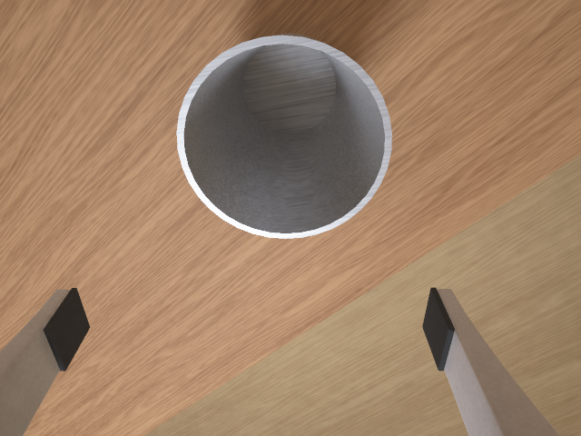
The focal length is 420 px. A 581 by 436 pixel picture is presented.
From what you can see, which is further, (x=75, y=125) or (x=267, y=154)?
(x=75, y=125)

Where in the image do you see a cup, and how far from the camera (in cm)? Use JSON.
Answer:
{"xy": [284, 136], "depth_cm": 27.5}

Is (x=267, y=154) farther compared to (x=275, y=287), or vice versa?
(x=275, y=287)

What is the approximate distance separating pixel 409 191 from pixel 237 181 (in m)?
0.143

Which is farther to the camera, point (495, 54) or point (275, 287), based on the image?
point (275, 287)

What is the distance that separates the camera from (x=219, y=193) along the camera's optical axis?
203 millimetres

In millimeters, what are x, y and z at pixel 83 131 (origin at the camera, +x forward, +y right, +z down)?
(287, -142, -59)

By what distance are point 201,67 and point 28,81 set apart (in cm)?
11.3

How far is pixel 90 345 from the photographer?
400mm

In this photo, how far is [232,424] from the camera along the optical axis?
1731 millimetres

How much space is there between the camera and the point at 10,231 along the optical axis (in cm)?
33.2

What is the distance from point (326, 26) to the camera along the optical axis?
249 mm

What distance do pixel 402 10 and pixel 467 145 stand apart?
0.100m

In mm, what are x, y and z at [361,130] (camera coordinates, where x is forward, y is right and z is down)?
(210, 36, -44)

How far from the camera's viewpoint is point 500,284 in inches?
51.44

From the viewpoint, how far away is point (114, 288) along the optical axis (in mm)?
361

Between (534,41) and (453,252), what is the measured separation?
107.1 cm

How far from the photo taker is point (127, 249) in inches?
13.34
